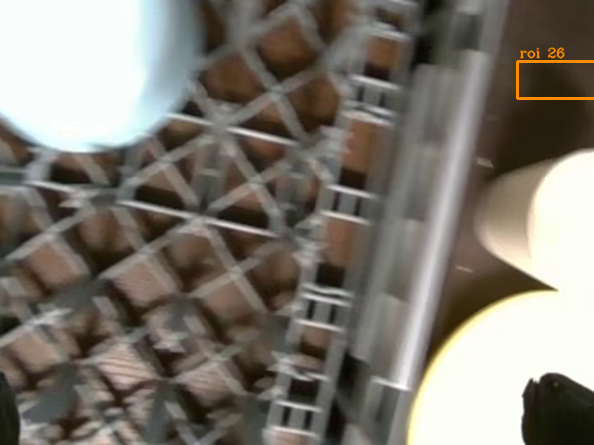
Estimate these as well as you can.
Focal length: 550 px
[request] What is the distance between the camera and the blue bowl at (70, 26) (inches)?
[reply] It's 9.2 inches away.
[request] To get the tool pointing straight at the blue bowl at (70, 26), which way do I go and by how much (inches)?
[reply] Jog 3.3 inches to the left and 1.6 inches up.
